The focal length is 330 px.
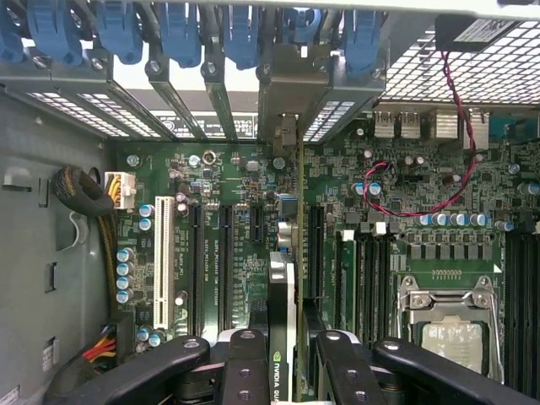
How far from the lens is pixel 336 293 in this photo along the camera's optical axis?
0.757 feet

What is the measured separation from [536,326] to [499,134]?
0.461 feet

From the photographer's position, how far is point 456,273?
23.5cm

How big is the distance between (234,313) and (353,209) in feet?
0.36

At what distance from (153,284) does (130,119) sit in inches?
4.37

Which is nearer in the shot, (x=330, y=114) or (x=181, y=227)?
(x=330, y=114)

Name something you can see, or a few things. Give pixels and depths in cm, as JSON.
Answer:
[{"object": "gpu", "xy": [283, 294], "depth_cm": 13.8}, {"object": "processor socket", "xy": [452, 326], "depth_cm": 22.9}, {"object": "blue clips", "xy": [182, 35], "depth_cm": 10.6}, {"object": "motherboard", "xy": [228, 177], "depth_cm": 23.0}]

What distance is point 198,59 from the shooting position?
116 mm

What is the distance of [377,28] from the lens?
10.6 cm

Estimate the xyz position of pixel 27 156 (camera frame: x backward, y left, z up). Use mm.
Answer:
(-147, 108, 22)

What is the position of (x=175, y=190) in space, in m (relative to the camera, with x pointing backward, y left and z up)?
(-0.227, 0.064, 0.011)

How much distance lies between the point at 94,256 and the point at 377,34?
198 millimetres

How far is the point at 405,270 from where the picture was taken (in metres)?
0.23

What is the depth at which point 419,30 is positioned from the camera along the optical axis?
116 mm

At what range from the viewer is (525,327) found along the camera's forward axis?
0.24 m

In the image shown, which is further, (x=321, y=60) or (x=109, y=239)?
(x=109, y=239)

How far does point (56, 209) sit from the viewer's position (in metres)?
0.17

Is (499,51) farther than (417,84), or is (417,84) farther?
(417,84)
